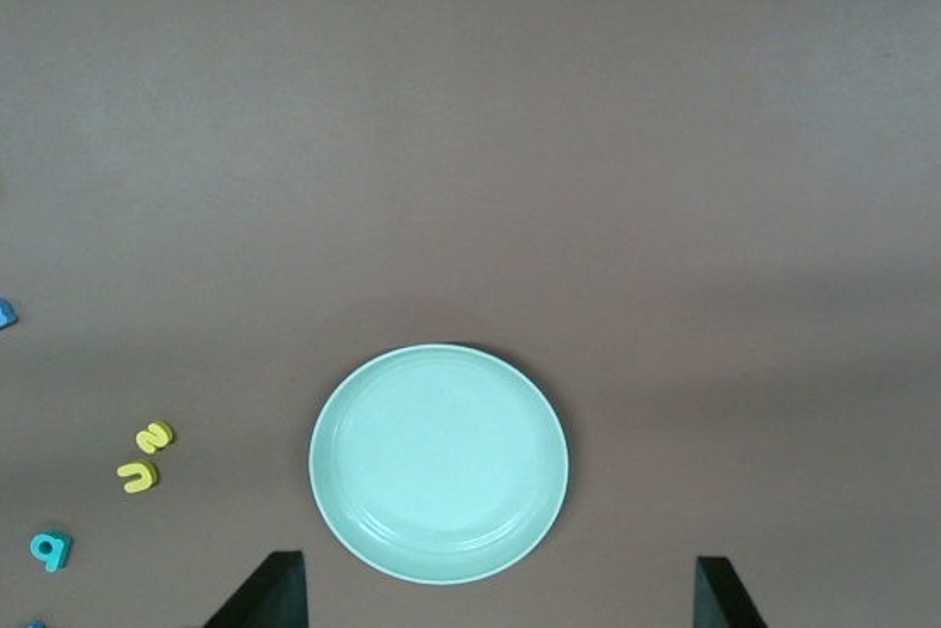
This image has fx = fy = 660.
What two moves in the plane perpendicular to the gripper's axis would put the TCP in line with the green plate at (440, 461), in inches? 2.9 left, 3.5 down
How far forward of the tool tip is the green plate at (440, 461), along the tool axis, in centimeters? 36.0
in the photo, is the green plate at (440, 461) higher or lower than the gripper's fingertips higher
